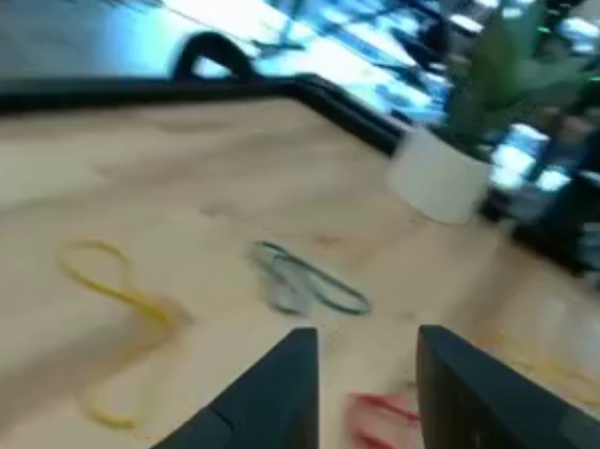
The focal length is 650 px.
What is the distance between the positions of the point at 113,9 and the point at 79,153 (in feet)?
12.78

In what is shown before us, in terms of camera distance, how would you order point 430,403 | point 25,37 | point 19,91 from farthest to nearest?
point 25,37
point 19,91
point 430,403

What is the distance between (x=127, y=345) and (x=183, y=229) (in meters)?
0.13

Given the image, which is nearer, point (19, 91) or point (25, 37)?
point (19, 91)

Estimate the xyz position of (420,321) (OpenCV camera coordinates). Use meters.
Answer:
(0.087, 0.070, 0.466)

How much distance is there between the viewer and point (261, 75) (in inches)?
29.98

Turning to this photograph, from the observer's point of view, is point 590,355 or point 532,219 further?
point 532,219

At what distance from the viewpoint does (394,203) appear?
66.0cm

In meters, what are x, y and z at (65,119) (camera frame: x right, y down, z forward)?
(-0.178, -0.080, 0.501)

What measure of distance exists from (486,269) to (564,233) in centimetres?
16.8

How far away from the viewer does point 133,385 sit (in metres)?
0.30

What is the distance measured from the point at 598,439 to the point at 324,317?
35.3 centimetres

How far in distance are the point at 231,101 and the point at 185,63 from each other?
8.1cm

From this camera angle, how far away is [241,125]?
0.66 m

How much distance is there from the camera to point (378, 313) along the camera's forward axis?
449 millimetres

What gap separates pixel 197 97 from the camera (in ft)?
2.18

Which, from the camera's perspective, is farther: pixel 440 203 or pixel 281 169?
pixel 440 203

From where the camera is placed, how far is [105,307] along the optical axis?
336 mm

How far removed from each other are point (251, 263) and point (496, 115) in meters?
0.34

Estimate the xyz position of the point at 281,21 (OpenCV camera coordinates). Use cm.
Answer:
(-11.0, -127.0, 409.8)

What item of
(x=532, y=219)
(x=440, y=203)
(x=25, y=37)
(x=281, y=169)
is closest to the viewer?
(x=281, y=169)

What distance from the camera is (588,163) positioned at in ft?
2.27

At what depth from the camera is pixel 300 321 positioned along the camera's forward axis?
40.1 cm
